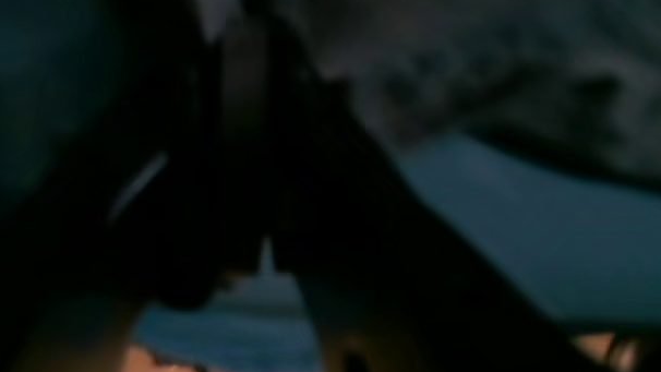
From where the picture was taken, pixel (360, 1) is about 6 in away.
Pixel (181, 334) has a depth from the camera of 7 in.
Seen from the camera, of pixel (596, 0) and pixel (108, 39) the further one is pixel (596, 0).
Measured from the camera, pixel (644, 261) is 9 in away.
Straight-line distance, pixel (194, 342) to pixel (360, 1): 4 in.
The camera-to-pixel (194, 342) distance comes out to 7 in.
